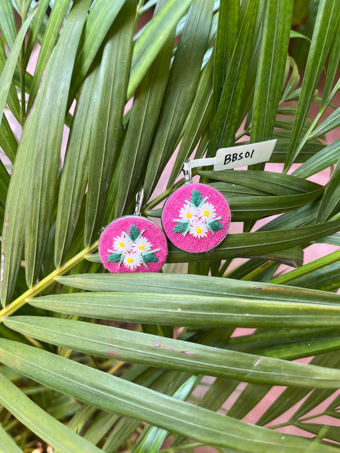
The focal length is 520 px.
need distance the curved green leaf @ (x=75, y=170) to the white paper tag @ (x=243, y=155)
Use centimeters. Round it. 7 centimeters
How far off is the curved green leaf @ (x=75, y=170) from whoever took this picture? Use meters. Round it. I'd estimate 0.21 meters.
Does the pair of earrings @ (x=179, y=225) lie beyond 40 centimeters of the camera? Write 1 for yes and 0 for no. 0
